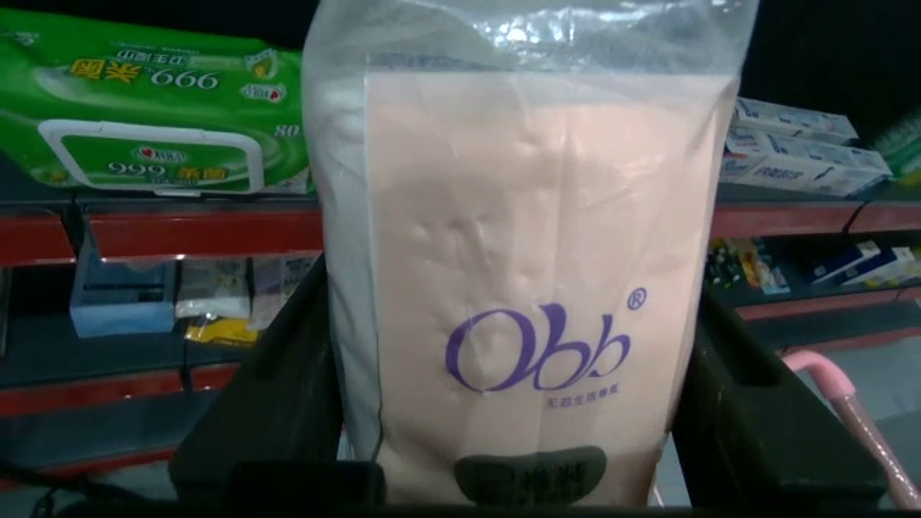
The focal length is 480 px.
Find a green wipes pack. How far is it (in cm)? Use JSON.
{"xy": [146, 108], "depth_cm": 26.9}
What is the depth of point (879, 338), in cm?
157.0
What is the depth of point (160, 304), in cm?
65.0
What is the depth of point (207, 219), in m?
0.353
